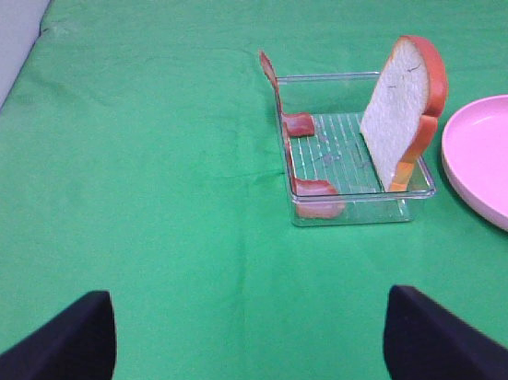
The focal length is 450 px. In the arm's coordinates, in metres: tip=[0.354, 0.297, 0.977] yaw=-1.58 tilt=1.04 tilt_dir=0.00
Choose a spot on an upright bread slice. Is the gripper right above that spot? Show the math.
Upright bread slice: pixel (405, 100)
Going straight down, the gripper lands: below the picture
Gap right in the picture ≈ 0.149 m
Gap up in the picture ≈ 0.286 m
Picture right, in the arm's axes = (cos(yaw), sin(yaw)) = (cos(-1.58), sin(-1.58)) = (-0.009, -1.000)
Picture up, in the arm's axes = (-sin(yaw), cos(yaw)) = (1.000, -0.009)
Move = gap right × picture right + gap up × picture up = 0.149 × (-0.009, -1.000) + 0.286 × (1.000, -0.009) = (0.285, -0.152) m
New position = tip + move = (0.354, 0.297) + (0.285, -0.152) = (0.639, 0.145) m
Length of the move = √(0.285² + (-0.152)²) = 0.323 m
Lined up (within 0.02 m)? 0.323 ≥ 0.02, so no
